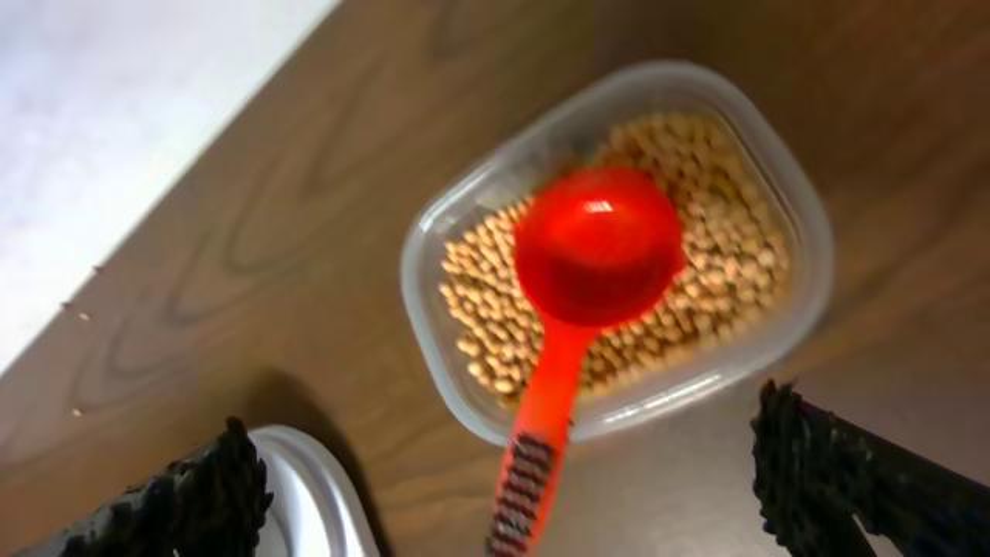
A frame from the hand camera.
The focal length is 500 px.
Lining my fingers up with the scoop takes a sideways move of 4.2cm to the right.
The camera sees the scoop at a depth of 19.8cm.
